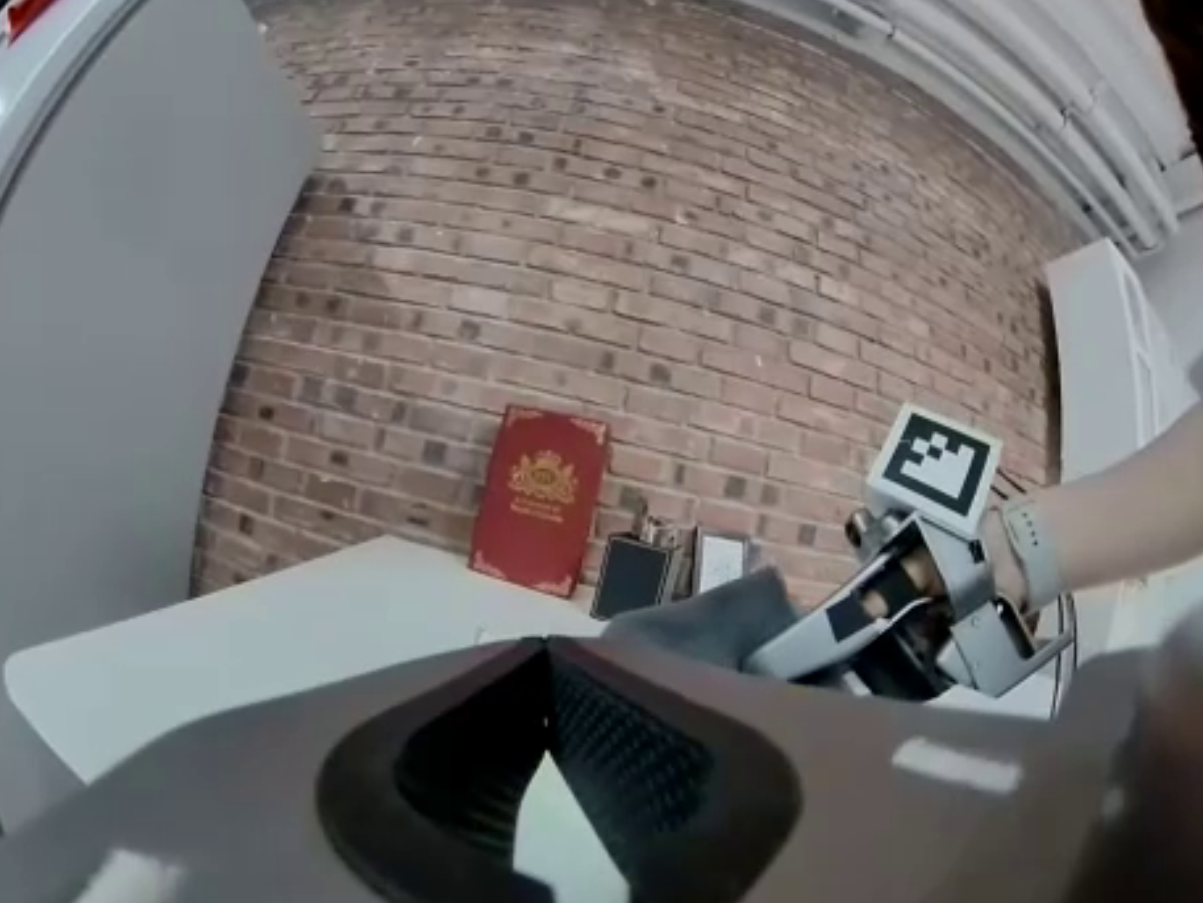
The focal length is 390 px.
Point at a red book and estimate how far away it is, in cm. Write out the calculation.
Pixel: (546, 459)
Endpoints: (486, 486), (593, 512)
Apparent size = √((593 − 486)² + (512 − 486)²) = 110 px
Real size ≈ 17.4 cm
Depth = focal length × real size / apparent size = 390 × 17.4 / 110 = 61.7 cm
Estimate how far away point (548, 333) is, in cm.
72.4
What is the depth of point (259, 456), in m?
0.697
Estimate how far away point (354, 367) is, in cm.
71.3
